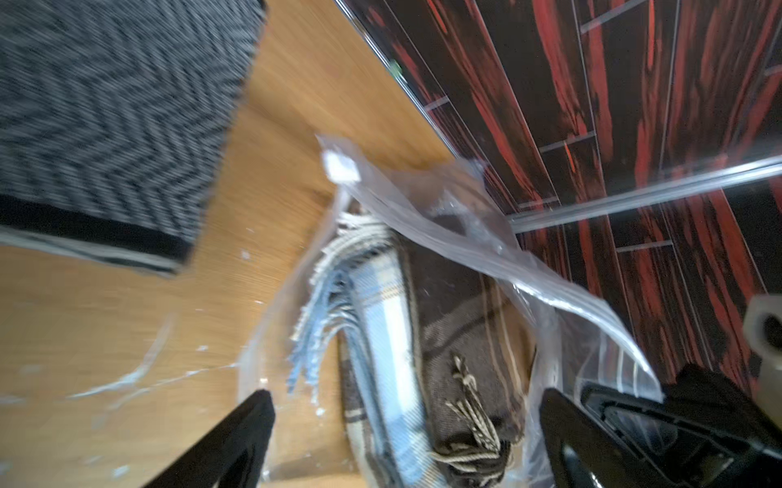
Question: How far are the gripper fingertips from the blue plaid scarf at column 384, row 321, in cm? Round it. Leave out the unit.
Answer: 15

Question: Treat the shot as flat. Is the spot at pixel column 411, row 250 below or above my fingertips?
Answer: above

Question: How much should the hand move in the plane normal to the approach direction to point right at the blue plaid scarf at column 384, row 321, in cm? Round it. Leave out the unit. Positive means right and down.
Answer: [-1, 8]

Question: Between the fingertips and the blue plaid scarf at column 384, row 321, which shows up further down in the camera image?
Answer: the fingertips

